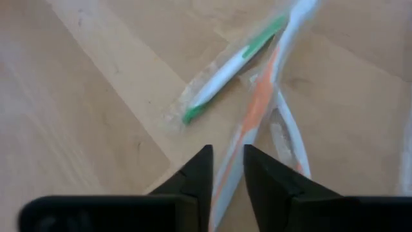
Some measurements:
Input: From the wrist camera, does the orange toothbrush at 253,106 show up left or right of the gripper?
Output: Right
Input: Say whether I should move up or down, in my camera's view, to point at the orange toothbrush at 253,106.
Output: Up
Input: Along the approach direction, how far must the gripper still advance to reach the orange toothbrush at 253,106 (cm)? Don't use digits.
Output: Four centimetres
